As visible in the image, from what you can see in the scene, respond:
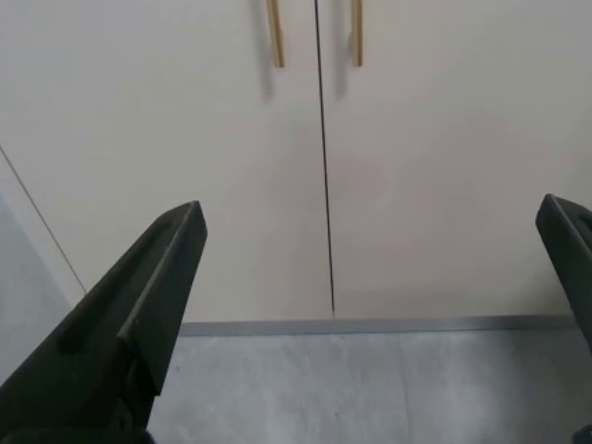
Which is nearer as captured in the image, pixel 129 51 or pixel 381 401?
pixel 129 51

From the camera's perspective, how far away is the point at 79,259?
26.64 inches

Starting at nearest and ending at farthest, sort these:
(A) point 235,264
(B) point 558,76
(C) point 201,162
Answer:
(B) point 558,76
(C) point 201,162
(A) point 235,264

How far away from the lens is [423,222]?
608 millimetres

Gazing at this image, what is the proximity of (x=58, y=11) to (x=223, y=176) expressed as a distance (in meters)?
0.230

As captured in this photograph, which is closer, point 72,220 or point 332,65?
point 332,65

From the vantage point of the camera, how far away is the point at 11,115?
531mm

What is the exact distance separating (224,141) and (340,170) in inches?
5.62

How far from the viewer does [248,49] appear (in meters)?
0.468

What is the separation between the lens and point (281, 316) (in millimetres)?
748

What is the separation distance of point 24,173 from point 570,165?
677mm

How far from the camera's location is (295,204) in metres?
0.596

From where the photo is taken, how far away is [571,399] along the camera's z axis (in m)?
0.708

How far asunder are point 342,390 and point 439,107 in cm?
50.2

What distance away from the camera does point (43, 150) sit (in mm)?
559

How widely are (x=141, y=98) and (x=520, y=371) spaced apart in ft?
2.398

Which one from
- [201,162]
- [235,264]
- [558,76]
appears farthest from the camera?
[235,264]

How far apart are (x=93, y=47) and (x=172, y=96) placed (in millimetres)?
85

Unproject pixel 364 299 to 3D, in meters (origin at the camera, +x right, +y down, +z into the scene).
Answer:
(0.110, 0.124, 0.716)

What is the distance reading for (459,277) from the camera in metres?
0.676

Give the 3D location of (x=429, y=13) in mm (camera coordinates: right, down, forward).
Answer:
(131, -205, 435)

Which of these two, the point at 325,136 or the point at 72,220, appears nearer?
the point at 325,136

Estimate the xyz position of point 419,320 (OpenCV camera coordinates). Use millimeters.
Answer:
(228, 181, 810)
